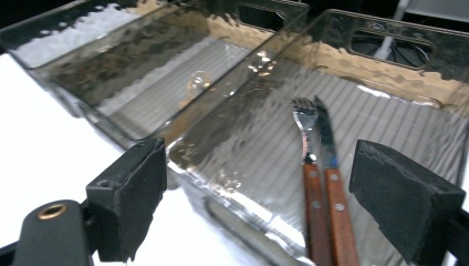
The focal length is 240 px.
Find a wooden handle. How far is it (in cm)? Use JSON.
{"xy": [318, 237], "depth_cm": 17.6}
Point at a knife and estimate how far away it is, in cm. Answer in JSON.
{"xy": [344, 249], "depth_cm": 17.2}
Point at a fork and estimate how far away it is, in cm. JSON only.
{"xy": [305, 113], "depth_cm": 26.4}
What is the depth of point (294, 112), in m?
0.27
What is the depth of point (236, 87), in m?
0.23
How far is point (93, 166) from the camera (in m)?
0.25
